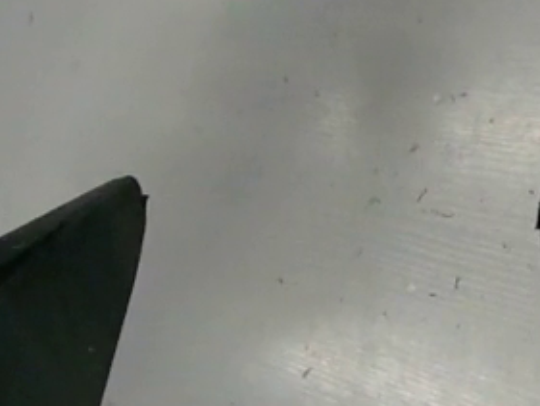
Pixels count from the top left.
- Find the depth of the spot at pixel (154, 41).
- 56.1 centimeters
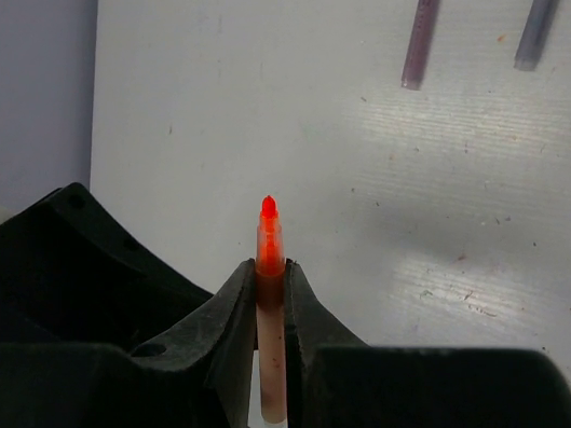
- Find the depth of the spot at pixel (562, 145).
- 26.0 centimeters
